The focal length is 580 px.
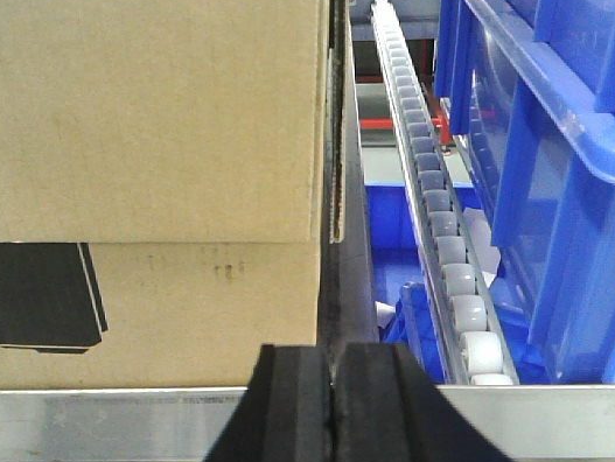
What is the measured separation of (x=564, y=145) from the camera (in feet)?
1.077

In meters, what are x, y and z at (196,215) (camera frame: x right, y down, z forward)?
(-0.047, -0.007, 0.246)

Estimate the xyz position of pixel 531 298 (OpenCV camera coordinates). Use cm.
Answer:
(15.1, 4.5, 38.8)

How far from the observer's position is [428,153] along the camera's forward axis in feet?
2.138

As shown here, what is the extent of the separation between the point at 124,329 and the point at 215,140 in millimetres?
133

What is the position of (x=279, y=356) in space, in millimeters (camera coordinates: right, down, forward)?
(-5, 23, 106)

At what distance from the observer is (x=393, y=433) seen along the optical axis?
85 millimetres

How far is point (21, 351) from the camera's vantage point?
31.9 centimetres

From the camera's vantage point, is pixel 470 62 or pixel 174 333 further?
pixel 470 62

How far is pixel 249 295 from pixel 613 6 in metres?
0.218

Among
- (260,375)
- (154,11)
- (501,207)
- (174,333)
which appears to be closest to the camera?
(260,375)

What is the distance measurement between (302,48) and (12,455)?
304 millimetres

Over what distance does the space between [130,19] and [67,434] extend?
254 millimetres

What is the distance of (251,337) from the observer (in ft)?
1.011

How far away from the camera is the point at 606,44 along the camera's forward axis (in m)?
0.271

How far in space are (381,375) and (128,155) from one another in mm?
164

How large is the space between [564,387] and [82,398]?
0.276 metres

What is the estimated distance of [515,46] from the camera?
0.355 m

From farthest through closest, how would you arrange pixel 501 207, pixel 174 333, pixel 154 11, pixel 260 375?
pixel 501 207, pixel 174 333, pixel 154 11, pixel 260 375

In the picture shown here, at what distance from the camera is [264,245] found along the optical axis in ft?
0.884

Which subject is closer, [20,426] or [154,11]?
[154,11]

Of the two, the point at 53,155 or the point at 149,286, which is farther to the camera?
the point at 149,286

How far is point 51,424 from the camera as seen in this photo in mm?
343
